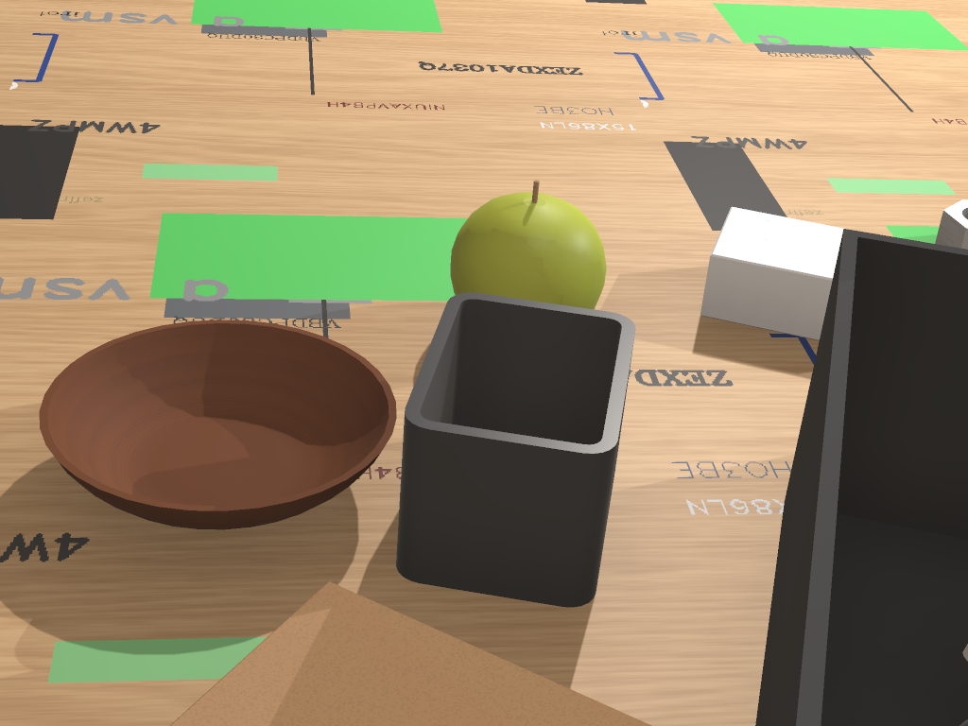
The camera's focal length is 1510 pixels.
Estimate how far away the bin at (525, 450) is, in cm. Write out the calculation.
Physical size ~ 7.2 cm
Opposite edges: (404, 433), (615, 463)
Size in the image = sqrt((615 - 404)**2 + (463 - 433)**2) = 213 px
Distance from the camera = focal length * physical size / size in the image = 1510 * 7.2 / 213 = 51.0 cm
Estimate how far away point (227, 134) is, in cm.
87.3
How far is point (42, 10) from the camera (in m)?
1.033
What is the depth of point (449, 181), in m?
0.839
